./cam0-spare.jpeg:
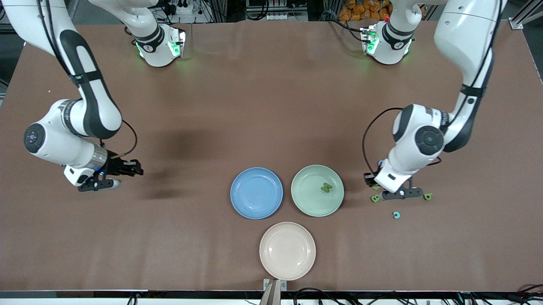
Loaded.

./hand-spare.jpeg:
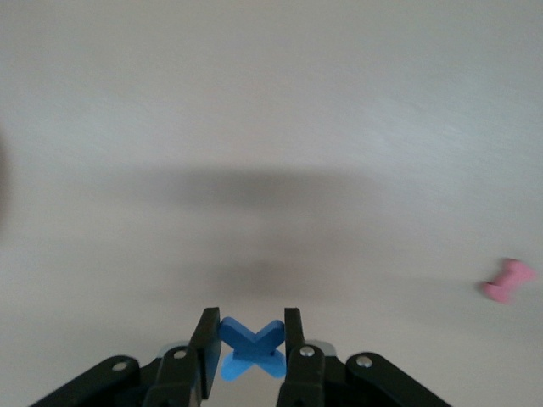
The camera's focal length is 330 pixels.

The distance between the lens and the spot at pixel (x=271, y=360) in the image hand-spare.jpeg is 5.7 inches.
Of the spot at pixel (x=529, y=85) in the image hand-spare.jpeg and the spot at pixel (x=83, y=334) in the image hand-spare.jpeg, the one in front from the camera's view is the spot at pixel (x=529, y=85) in the image hand-spare.jpeg.
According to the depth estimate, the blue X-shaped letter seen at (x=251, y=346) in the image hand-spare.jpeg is 5.7 inches from the camera.
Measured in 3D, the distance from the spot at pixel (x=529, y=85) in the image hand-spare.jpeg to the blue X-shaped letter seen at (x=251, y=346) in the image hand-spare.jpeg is 9.2 inches.
